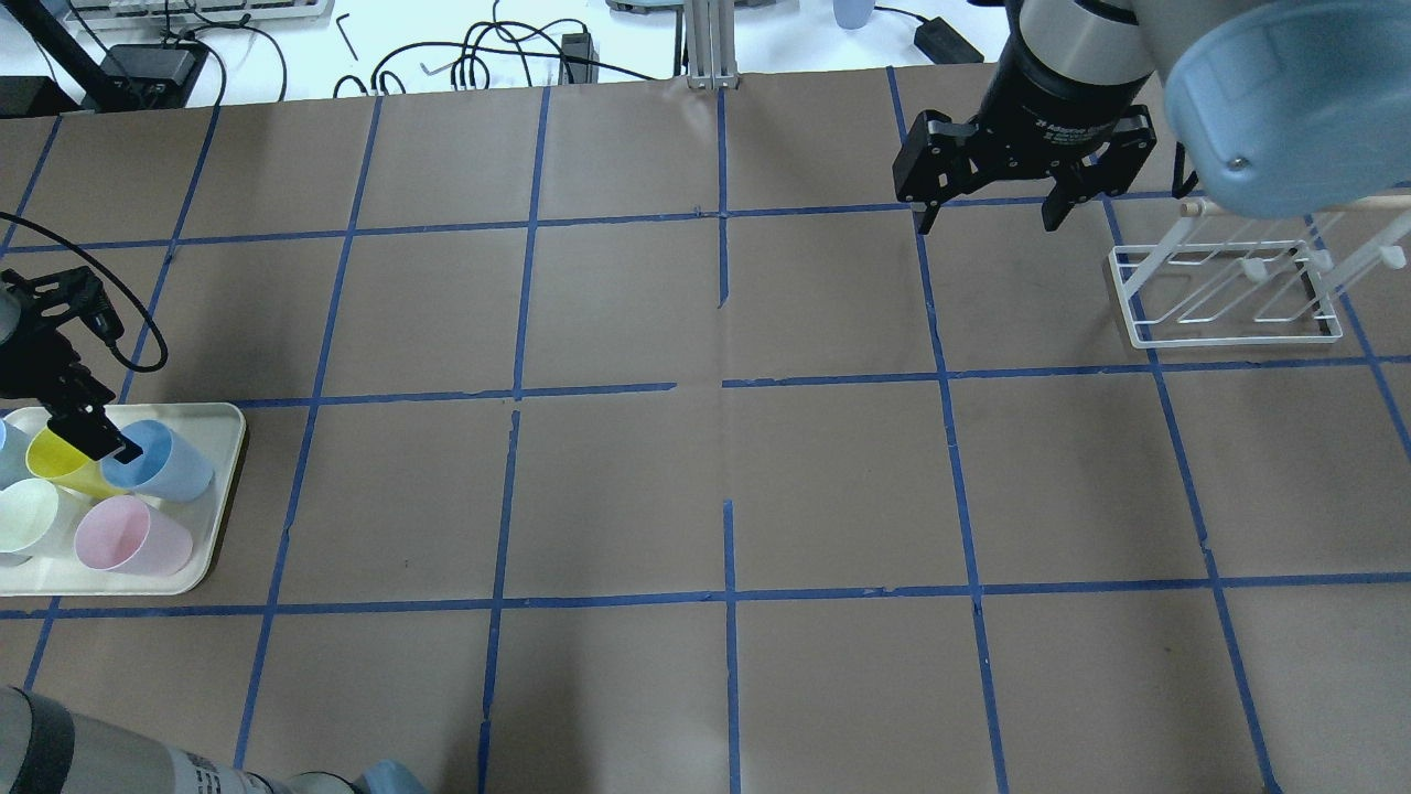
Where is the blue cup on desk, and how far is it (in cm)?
(848, 13), 119.5 cm
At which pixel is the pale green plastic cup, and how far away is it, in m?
(28, 506), 0.805 m
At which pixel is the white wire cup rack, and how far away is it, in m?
(1239, 289), 0.880 m
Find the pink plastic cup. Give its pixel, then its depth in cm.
(122, 534), 80.3 cm
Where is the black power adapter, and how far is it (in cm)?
(935, 38), 117.0 cm
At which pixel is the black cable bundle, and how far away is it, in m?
(476, 47), 1.192 m
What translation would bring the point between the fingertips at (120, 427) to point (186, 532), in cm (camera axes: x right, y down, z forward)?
6.1, 11.1, 1.2
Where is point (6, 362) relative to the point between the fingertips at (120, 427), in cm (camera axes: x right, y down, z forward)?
0.8, -6.2, -14.0
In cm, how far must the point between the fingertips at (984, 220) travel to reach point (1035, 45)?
17.8
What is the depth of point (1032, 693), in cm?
73.3
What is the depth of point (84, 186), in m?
1.067
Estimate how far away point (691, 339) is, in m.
0.909
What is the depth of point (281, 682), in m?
0.774
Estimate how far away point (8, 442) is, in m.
0.818
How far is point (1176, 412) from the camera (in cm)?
83.9
